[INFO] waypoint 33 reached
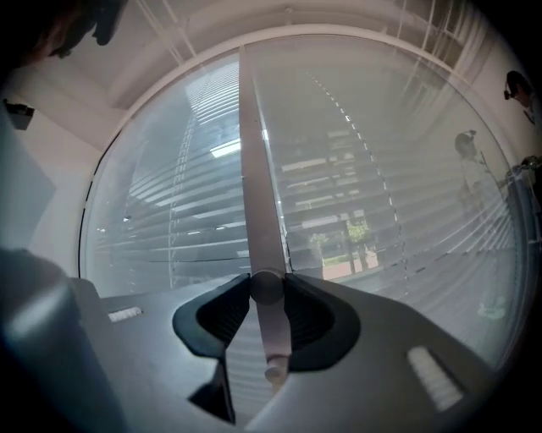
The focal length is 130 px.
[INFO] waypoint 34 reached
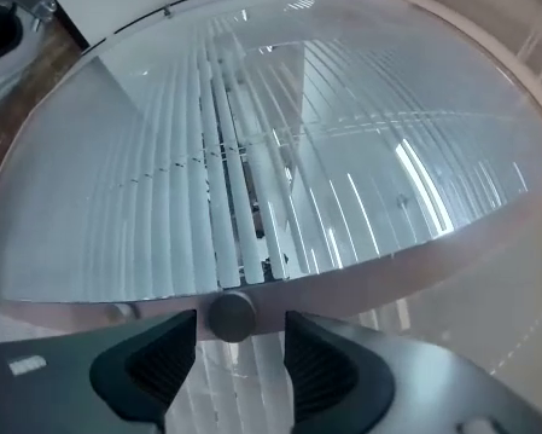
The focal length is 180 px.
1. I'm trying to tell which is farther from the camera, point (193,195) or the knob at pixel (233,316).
point (193,195)
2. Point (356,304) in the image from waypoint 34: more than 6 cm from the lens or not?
Yep
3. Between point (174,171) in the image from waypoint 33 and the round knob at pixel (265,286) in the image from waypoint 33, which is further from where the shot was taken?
point (174,171) in the image from waypoint 33
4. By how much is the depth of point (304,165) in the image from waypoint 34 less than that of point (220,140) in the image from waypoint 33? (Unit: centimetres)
3.1
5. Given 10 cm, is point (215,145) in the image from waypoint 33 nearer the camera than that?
Nope
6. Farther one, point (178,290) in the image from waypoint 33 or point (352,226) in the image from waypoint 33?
point (178,290) in the image from waypoint 33
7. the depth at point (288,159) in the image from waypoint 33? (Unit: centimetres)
16.9
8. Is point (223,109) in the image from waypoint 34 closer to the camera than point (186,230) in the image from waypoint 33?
Nope
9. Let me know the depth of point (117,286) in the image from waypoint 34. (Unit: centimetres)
13.3
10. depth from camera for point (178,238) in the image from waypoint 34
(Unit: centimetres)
15.2
